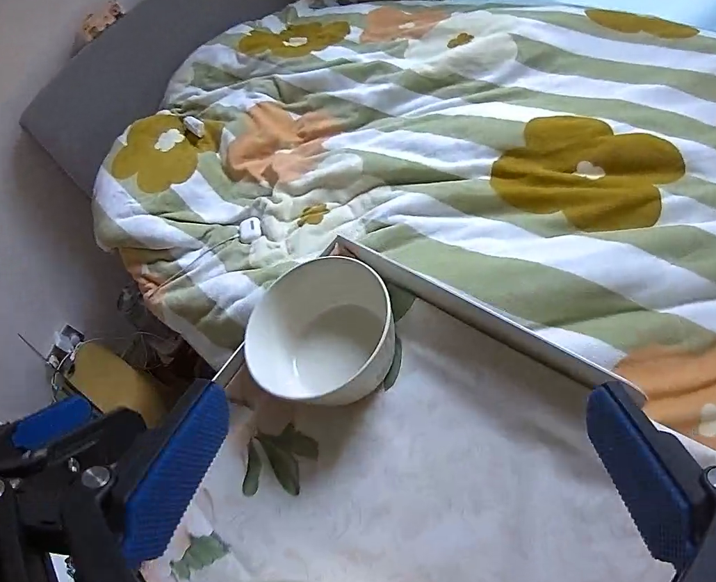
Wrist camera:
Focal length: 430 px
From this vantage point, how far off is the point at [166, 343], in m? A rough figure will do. About 1.32m from the camera.
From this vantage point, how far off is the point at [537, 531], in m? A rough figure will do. About 0.21m from the camera.
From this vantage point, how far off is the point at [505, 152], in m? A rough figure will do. About 0.60m from the camera.
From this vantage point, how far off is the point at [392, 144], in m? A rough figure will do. About 0.70m from the camera.
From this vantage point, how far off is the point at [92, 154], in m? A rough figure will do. About 0.96m from the camera.
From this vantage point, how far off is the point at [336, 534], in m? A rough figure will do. About 0.25m from the camera.
